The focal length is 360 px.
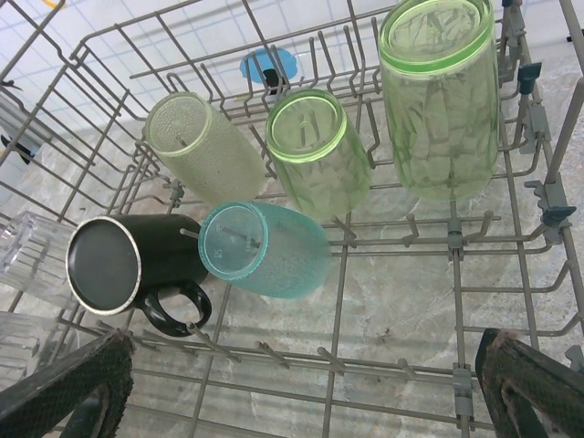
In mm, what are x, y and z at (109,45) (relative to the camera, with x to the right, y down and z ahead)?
(-284, -266, 538)

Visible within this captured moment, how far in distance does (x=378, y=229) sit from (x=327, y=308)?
0.091 metres

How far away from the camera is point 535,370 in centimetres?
7.1

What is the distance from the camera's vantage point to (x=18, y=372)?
295 mm

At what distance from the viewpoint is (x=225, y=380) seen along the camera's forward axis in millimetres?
325

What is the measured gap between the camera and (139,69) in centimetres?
57.0

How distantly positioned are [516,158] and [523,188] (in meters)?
0.035

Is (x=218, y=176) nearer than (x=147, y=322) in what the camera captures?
Yes

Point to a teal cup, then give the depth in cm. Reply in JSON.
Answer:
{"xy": [265, 249], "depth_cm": 22.9}

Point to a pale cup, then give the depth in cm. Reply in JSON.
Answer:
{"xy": [205, 158], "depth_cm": 29.2}

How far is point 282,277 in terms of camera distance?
254 millimetres

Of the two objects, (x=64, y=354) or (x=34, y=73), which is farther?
(x=34, y=73)

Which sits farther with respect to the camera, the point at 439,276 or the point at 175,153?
the point at 439,276

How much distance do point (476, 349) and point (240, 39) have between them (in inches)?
18.14

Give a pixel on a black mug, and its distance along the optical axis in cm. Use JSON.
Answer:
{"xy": [132, 263], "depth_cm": 27.6}

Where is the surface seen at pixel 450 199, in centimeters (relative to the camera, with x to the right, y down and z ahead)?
(12.9, -1.7, 29.7)

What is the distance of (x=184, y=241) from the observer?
329 mm

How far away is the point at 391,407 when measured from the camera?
0.267m

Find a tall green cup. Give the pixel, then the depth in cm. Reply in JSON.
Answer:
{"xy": [440, 96], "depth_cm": 19.8}

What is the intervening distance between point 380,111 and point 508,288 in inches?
9.09

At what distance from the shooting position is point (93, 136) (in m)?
0.669
